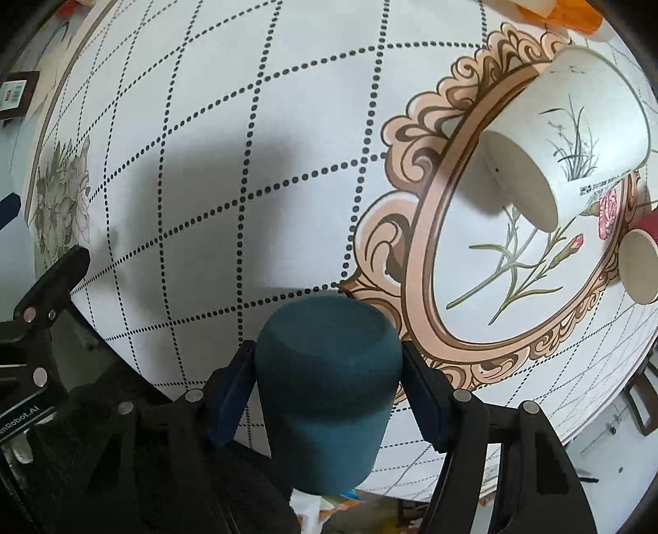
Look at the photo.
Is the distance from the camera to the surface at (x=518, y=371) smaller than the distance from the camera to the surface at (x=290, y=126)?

No

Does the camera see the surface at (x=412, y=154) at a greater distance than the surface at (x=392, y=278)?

No

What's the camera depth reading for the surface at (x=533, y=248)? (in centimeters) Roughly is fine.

11

